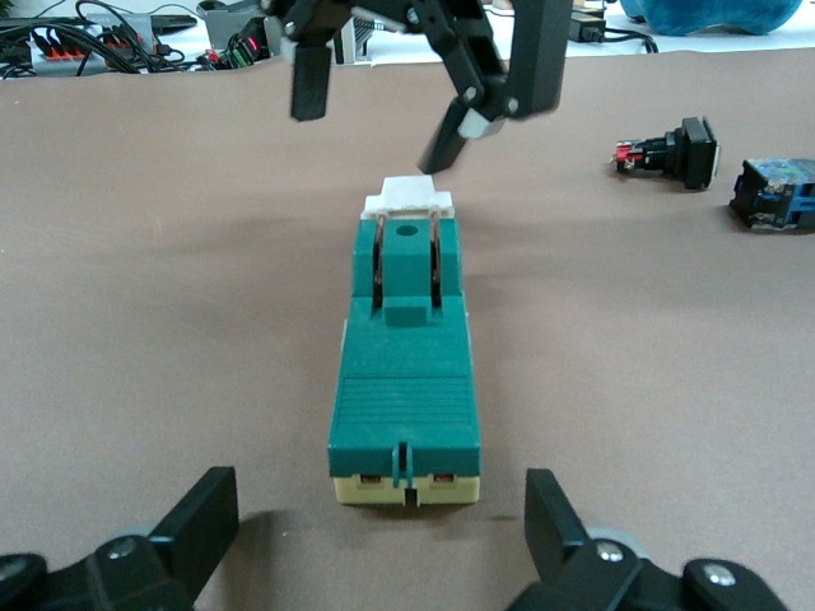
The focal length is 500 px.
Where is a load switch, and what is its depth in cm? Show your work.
Location: (408, 355)
Endpoints: (343, 341), (469, 341)
Span in pixels = 469 - 343 = 126 px
True span ≈ 4.2 cm
Depth = focal length · true span / span in pixels = 500 · 4.2 / 126 = 16.7 cm
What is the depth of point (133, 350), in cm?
21.1
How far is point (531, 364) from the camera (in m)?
0.20
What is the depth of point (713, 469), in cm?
15.9
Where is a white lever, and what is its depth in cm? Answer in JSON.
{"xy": [410, 196], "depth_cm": 21.3}
